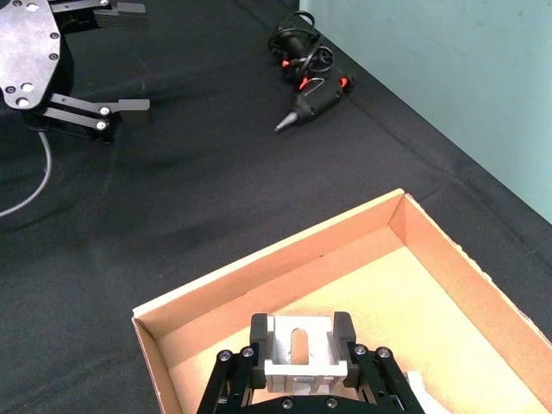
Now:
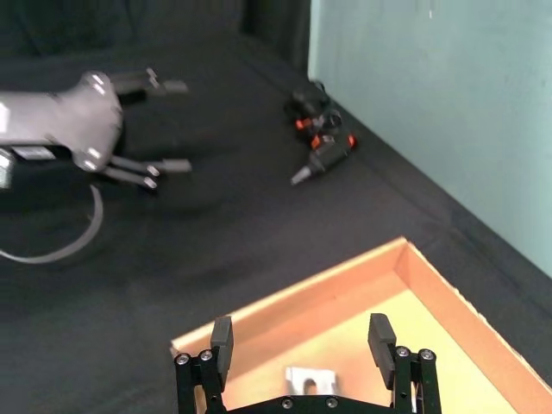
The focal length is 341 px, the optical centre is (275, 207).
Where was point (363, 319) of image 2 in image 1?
[353, 279]
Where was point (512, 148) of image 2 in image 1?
[520, 93]
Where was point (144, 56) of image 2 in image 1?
out of view
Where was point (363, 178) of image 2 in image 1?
[357, 125]
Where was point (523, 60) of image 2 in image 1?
out of view
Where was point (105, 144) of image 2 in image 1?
[42, 77]
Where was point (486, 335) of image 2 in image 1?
[491, 296]
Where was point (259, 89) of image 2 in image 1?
[241, 25]
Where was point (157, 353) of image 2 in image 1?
[122, 320]
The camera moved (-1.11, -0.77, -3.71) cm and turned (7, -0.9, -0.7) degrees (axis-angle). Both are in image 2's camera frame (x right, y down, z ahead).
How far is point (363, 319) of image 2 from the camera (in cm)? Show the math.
In image 1: (353, 279)
Lens distortion: small
With the camera's turn undone = (353, 279) rotated by (-7, 0.9, 0.7) degrees = (360, 325)
Shift in y = 325 − 319 = 6 px, too small to triangulate
Depth by eye ≈ 27.6 cm
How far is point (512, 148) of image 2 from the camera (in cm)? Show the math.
In image 1: (520, 93)
Lens distortion: small
With the camera's turn undone = (520, 93) rotated by (-7, 0.9, 0.7) degrees = (521, 140)
Shift in x = 521 − 512 = 9 px, too small to triangulate
Depth by eye ≈ 56.5 cm
